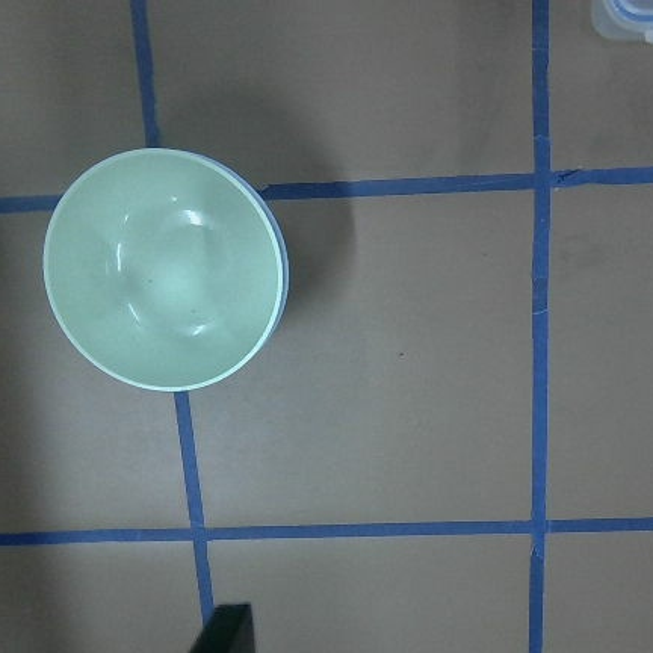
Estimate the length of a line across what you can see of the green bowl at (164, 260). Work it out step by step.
Physical span ≈ 13.6 cm
Edges: (76, 180), (253, 356)
Span in the image = √((253 - 76)² + (356 - 180)²) = 250 px
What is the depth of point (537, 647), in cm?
53.0
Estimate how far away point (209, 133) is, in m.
0.448
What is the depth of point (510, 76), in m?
0.430
